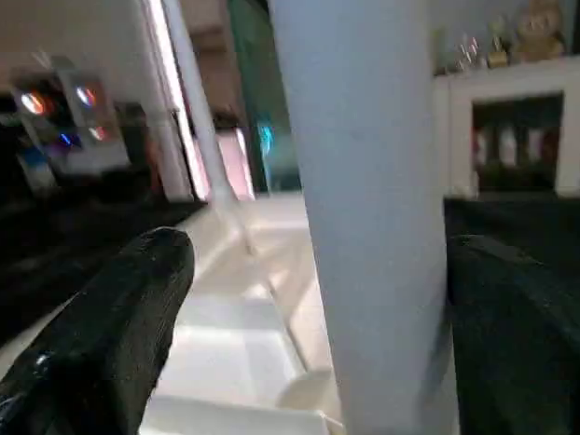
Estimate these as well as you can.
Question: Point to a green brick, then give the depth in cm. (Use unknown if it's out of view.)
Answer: unknown

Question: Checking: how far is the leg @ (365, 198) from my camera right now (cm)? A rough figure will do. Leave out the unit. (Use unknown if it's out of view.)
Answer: 9

